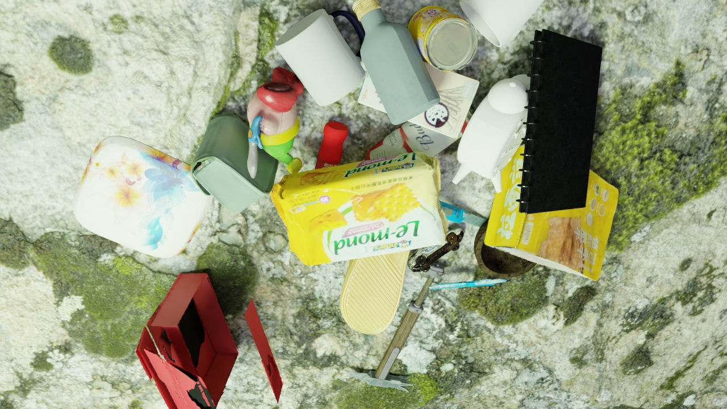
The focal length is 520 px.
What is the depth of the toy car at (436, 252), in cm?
88.8
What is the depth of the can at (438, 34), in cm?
67.4
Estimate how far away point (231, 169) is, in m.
0.700
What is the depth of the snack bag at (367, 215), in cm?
75.0
